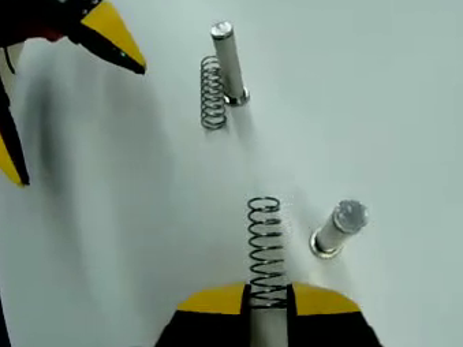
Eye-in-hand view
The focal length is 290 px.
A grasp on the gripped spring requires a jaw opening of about 1.8 centimetres.
